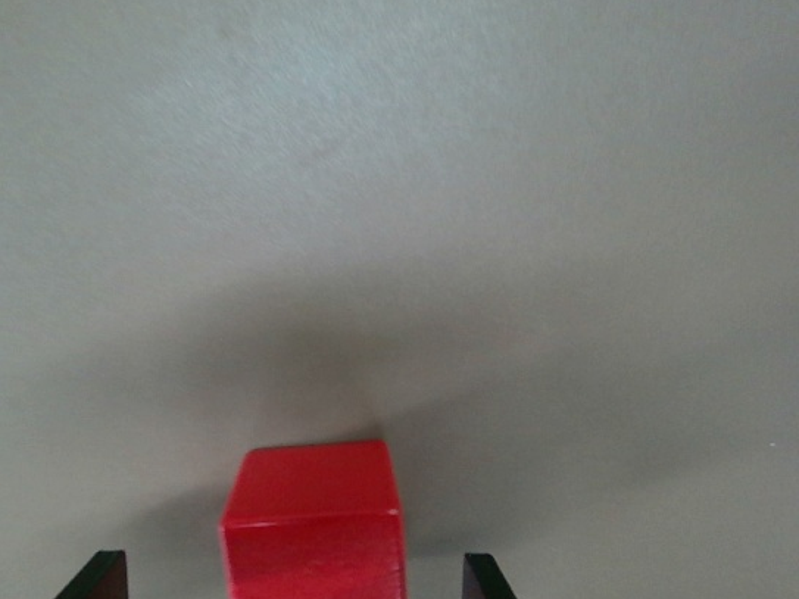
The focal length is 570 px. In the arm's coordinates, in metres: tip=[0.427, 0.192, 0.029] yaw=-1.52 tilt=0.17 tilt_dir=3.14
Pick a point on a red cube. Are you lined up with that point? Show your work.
Red cube: at (315, 574)
Going straight down, the gripper lands at: (296, 566)
Offset right in the picture ≈ 0.007 m
Offset up in the picture ≈ 0.015 m
Picture right, in the arm's axes = (cos(yaw), sin(yaw)) = (cos(-1.52), sin(-1.52)) = (0.051, -0.999)
Picture up, in the arm's axes = (-sin(yaw), cos(yaw)) = (0.999, 0.051)
Move = offset right · picture right + offset up · picture up = 0.007 · (0.051, -0.999) + 0.015 · (0.999, 0.051) = (0.015, -0.006) m
Goal = tip + move = (0.427, 0.192) + (0.015, -0.006) = (0.442, 0.186) m
Distance to move = √(0.015² + (-0.006)²) = 0.016 m
Lined up (within 0.02 m)? 0.016 < 0.02, so yes
